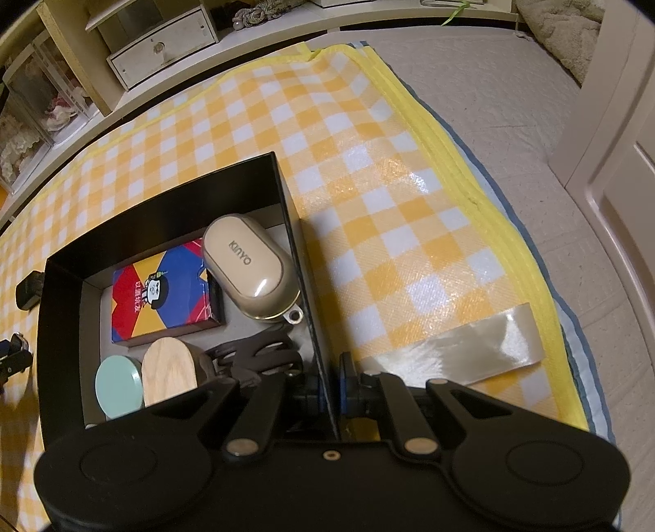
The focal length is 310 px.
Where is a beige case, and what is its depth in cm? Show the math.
Pixel: (256, 272)
Endpoints: (223, 289), (277, 244)
Size in pixels = √((277 − 223)² + (289 − 244)²) = 70 px
Real size ≈ 3.9 cm
Depth = focal length × real size ÷ size in pixels = 310 × 3.9 ÷ 70 = 17.3 cm
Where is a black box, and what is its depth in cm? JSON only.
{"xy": [176, 217], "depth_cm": 17.3}
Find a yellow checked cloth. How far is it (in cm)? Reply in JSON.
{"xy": [412, 255], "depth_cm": 17.4}
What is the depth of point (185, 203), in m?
0.17
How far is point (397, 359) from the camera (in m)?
0.16
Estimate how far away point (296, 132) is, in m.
0.23
